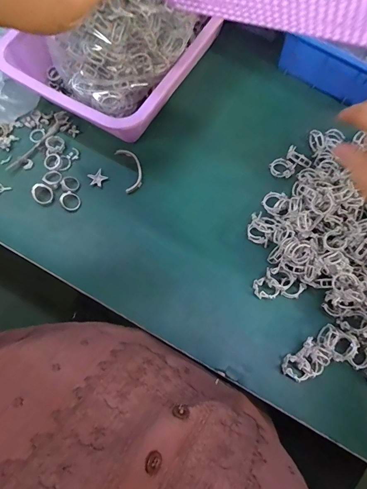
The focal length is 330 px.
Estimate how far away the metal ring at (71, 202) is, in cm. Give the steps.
Edges: (59, 201), (81, 201)
Real size ≈ 2.9 cm
Apparent size = 81 - 59 = 22 px
Depth = focal length * real size / apparent size = 330 * 2.9 / 22 = 43.5 cm
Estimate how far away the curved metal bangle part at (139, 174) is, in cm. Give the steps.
Edges: (119, 149), (132, 193)
Real size ≈ 6.2 cm
Apparent size = sqrt((132 - 119)^2 + (193 - 149)^2) = 46 px
Depth = focal length * real size / apparent size = 330 * 6.2 / 46 = 44.5 cm
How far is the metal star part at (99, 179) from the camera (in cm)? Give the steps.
Edges: (90, 185), (107, 176)
Real size ≈ 2.6 cm
Apparent size = sqrt((107 - 90)^2 + (185 - 176)^2) = 19 px
Depth = focal length * real size / apparent size = 330 * 2.6 / 19 = 45.2 cm
